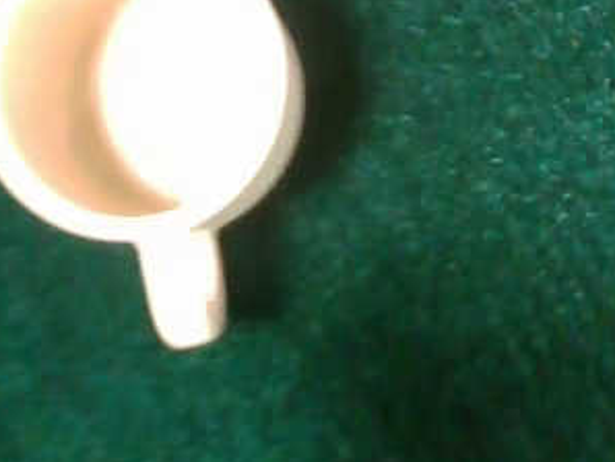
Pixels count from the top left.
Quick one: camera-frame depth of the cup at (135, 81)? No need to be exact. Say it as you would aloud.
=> Nineteen centimetres
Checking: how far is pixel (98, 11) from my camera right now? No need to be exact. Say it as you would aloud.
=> Nineteen centimetres
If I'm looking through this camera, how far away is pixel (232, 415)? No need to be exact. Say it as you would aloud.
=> Twenty centimetres
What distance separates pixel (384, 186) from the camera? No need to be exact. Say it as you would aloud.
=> Twenty centimetres
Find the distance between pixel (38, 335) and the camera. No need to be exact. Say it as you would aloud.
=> Twenty centimetres
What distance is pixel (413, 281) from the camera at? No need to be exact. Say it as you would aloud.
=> Twenty centimetres
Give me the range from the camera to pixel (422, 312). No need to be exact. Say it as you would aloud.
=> Twenty centimetres
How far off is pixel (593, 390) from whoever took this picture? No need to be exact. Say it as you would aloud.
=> Nineteen centimetres
